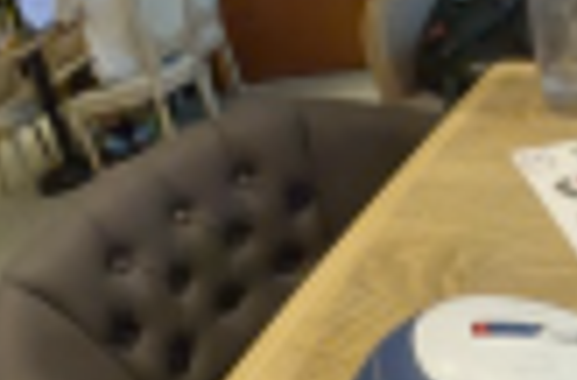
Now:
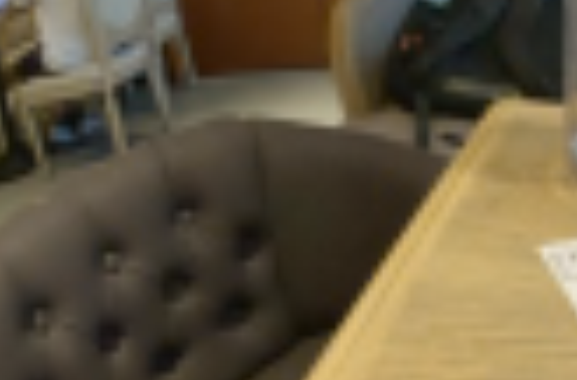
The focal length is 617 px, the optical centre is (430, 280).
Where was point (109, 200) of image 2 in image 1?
[177, 166]
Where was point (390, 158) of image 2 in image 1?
[416, 122]
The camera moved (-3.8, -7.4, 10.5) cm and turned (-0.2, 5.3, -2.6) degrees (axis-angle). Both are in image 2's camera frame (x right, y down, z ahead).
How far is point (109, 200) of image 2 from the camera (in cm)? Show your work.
Match in image 1: (177, 166)
Lens distortion: too large to triangulate
Depth by eye ~ 54.4 cm
